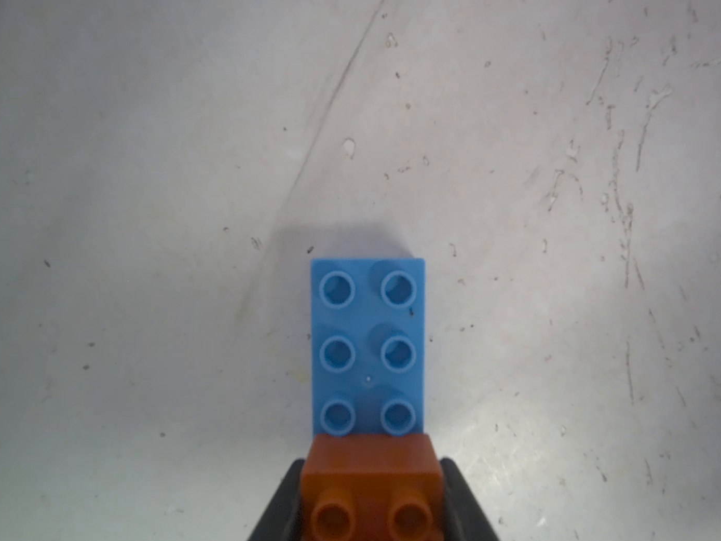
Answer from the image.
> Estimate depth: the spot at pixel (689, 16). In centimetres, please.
I'd say 10.6 centimetres.
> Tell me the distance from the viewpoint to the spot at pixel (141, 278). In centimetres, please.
About 11.6 centimetres from the camera.
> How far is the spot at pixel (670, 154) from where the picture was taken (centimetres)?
10.9 centimetres or so.
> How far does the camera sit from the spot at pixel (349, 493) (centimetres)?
I'd say 7.6 centimetres.
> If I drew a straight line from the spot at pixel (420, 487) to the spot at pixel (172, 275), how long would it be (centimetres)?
Somewhere around 9.5 centimetres.
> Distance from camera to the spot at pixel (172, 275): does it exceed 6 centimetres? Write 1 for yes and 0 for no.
1
